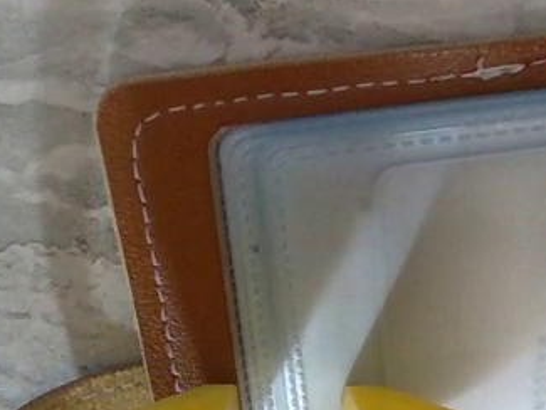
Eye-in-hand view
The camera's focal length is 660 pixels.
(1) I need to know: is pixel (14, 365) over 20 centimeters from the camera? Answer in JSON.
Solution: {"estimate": false}
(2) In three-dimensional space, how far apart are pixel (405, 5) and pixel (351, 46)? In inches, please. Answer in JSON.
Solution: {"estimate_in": 0.3}
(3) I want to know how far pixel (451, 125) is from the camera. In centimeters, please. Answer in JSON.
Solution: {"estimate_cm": 7.4}
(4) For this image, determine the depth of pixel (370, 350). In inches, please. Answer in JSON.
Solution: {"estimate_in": 3.4}
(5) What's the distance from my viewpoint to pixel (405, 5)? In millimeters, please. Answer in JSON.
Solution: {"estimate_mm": 75}
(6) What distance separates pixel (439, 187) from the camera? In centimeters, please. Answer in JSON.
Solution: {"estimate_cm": 7.7}
